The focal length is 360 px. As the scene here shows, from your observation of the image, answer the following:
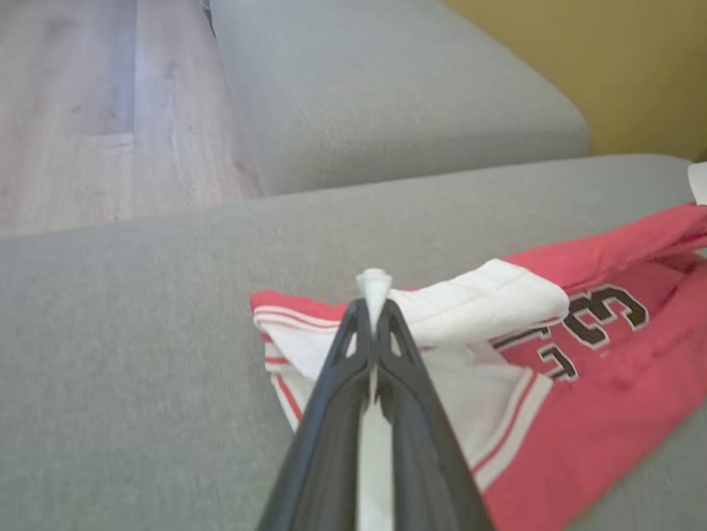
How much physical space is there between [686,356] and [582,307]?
0.073 meters

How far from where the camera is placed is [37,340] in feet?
0.713

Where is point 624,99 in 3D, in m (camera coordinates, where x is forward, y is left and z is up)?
(0.627, -0.491, 0.303)

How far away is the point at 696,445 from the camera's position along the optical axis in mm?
212

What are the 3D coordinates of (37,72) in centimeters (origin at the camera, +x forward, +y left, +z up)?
(111.0, 96.2, 58.7)

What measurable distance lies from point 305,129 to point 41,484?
452 millimetres

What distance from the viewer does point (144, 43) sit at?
132.4 cm

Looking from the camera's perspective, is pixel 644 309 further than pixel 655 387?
Yes

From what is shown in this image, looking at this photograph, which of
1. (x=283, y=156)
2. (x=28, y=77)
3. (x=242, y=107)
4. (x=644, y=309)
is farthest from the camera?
(x=28, y=77)

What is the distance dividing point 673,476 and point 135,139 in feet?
3.834

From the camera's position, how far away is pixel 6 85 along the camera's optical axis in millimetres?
1045

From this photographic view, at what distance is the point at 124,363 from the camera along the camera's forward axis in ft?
0.691

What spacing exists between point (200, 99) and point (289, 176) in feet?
2.630

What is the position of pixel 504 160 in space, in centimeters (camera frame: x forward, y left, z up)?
(57.0, -24.1, 16.8)

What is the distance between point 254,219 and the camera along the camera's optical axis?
32.0 cm

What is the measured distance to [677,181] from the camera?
475 millimetres

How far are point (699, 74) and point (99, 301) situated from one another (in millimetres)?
864

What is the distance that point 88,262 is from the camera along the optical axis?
26.5 cm

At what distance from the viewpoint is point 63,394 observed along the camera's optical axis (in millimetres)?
196

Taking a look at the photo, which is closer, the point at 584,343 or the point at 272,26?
the point at 584,343

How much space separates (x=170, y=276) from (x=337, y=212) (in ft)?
0.485

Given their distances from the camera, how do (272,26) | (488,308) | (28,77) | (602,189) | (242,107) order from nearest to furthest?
(488,308)
(602,189)
(272,26)
(242,107)
(28,77)

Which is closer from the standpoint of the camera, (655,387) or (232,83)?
(655,387)
